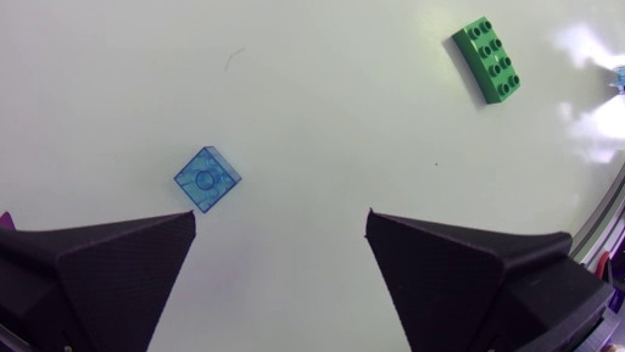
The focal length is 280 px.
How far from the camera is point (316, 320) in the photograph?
0.683 feet

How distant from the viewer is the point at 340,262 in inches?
7.90

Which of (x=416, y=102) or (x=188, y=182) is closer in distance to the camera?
(x=188, y=182)

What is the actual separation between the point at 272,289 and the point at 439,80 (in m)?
0.20

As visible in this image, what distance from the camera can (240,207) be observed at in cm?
19.1

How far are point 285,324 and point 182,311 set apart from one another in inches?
3.56

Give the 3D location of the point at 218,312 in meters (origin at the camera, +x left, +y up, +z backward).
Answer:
(0.075, -0.117, -0.204)

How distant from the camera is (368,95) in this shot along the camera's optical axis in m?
0.18

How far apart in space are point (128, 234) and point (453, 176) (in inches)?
8.21

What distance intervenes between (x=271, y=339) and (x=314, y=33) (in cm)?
24.7

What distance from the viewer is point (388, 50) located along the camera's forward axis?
180 millimetres

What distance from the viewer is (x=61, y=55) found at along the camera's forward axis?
163mm

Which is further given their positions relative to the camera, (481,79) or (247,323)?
(247,323)

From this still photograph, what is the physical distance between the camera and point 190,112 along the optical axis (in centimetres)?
18.0

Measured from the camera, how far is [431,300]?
0.07 meters

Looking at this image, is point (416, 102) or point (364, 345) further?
point (364, 345)

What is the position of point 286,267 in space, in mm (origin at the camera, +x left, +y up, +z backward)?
(18, -69, -199)

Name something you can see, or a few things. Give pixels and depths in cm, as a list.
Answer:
- green brick (486, 60): 16.6 cm
- small blue brick (207, 178): 16.5 cm
